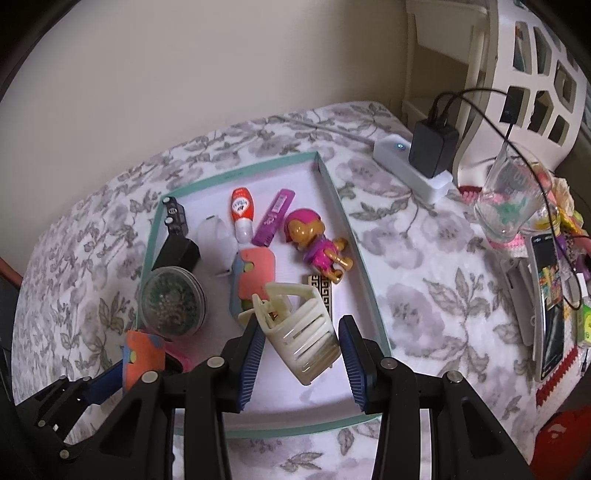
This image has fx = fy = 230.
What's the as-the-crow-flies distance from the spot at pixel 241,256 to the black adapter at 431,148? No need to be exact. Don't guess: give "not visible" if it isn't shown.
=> 23 cm
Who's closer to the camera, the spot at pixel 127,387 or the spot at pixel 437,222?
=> the spot at pixel 127,387
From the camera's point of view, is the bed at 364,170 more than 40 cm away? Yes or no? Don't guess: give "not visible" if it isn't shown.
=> not visible
